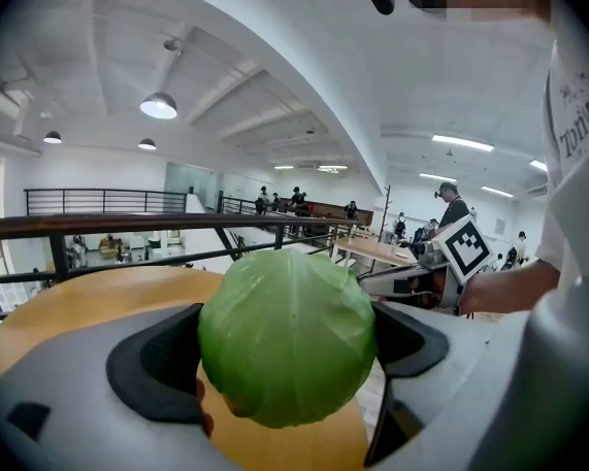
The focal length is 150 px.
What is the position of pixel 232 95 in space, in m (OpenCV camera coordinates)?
(-1.616, -3.707, 3.027)

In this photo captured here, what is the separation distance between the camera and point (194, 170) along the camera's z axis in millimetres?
5682

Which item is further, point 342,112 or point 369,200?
point 369,200

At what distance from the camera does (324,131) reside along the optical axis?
4.029 metres

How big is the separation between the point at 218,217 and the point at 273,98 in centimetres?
402.4

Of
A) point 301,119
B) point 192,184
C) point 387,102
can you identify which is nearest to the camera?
point 387,102

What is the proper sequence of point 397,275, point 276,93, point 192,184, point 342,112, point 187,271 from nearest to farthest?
point 397,275
point 187,271
point 342,112
point 276,93
point 192,184

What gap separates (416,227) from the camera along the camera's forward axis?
16.457 ft

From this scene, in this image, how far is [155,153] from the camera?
3985 millimetres

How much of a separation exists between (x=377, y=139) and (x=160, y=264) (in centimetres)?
460.3

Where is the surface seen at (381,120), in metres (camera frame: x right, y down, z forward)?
(2.199, -2.855, 3.029)

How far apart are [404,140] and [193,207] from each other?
705.0 centimetres

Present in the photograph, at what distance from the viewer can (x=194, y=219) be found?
72.3cm

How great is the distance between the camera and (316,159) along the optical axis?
19.716ft

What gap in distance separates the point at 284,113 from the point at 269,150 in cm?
291.8

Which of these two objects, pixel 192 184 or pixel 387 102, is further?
pixel 192 184

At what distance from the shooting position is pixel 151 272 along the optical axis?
0.523 meters

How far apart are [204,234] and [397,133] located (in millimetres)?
6165

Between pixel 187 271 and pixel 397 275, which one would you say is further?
pixel 187 271

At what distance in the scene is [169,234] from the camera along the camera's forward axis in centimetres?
527.0

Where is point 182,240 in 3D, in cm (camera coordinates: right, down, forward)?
(-465.0, 26.0, 558.2)

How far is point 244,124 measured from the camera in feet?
14.819

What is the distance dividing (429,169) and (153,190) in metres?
10.014
